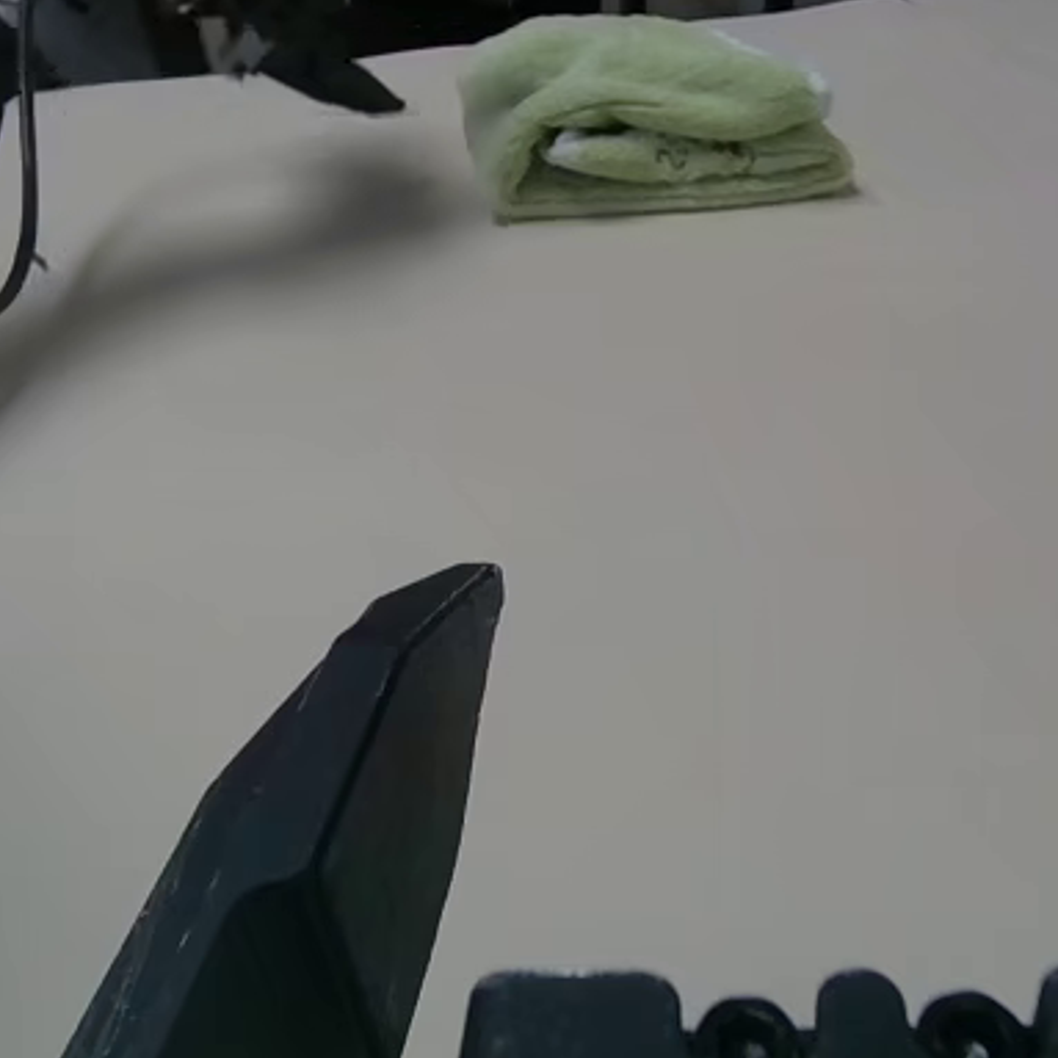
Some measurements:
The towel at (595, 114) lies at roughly 0.481 m from the camera.
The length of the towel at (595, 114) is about 0.164 m.
